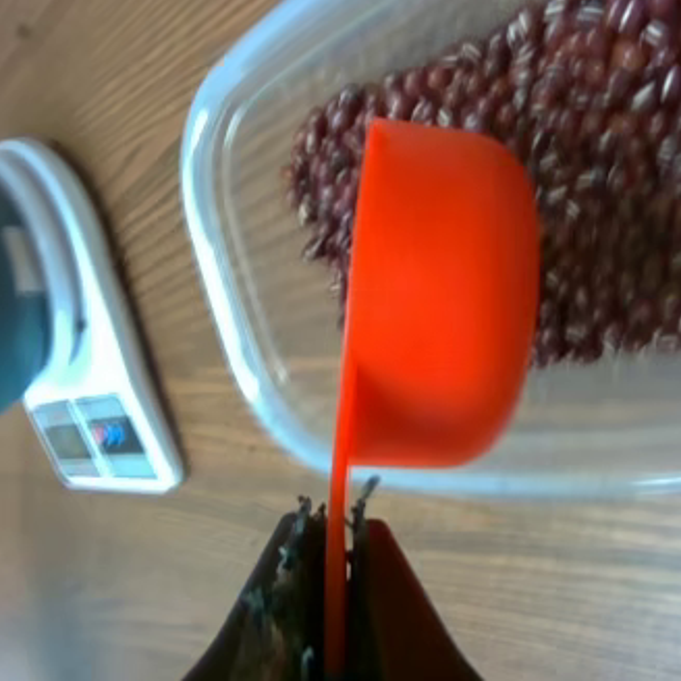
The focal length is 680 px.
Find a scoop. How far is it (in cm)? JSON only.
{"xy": [447, 254], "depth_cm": 10.0}
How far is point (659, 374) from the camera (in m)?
0.19
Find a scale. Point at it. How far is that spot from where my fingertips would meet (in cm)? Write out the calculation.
Where the fingertips would meet: pixel (350, 551), depth ≈ 9.5 cm
Scale: pixel (92, 397), depth ≈ 39.4 cm
Forward = object depth - fingertip depth = 39.4 - 9.5 = 29.9 cm
Right of the fingertips ≈ -15.2 cm
Down from the fingertips ≈ 2.0 cm
Distance = √(forward² + right² + down²) = √(29.9² + (-15.2)² + 2.0²) = 33.6 cm
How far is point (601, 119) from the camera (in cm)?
15.3
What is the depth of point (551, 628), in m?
0.24
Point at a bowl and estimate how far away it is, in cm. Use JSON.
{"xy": [659, 422], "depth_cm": 19.3}
